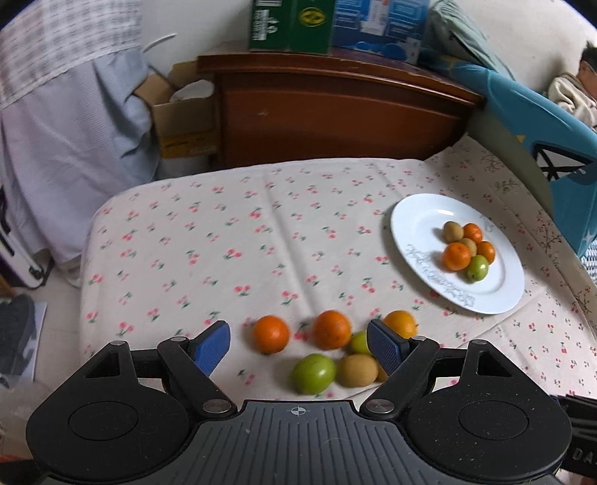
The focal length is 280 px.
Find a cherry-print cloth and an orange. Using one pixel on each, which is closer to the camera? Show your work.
Cherry-print cloth: pixel (293, 241), depth ≈ 29.8 cm
Orange: pixel (332, 332), depth ≈ 20.9 cm
Depths: 20.9 < 29.8
Answer: orange
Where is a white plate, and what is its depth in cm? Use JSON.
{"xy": [419, 216], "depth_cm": 34.7}
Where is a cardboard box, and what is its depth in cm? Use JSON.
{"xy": [291, 25], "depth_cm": 27.6}
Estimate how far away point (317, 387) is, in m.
0.185
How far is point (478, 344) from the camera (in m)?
0.083
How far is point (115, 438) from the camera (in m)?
0.042
